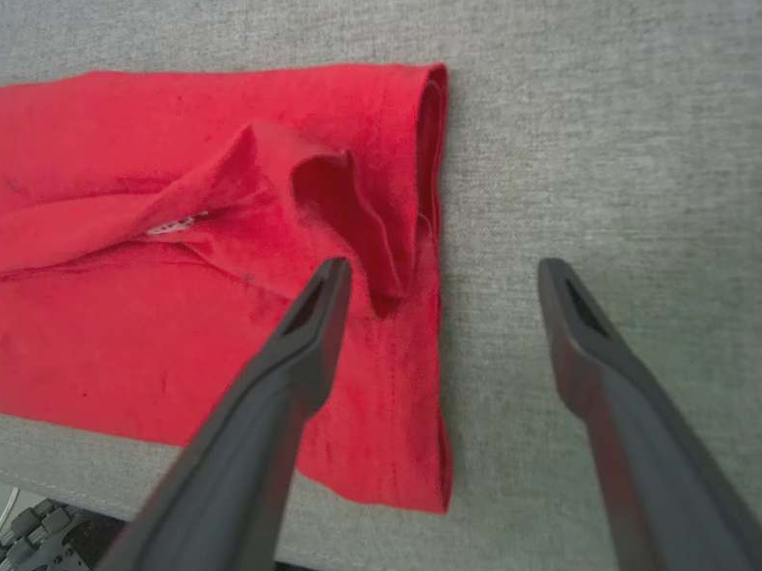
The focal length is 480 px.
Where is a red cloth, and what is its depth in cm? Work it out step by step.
Location: (88, 325)
Opposite edges: (135, 74), (135, 438)
Apparent size = 438 - 74 = 364 px
Real size: about 13.2 cm
Depth = focal length * real size / apparent size = 480 * 13.2 / 364 = 17.4 cm
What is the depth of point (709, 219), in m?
0.12
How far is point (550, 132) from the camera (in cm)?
13.3
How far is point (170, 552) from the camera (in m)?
0.05
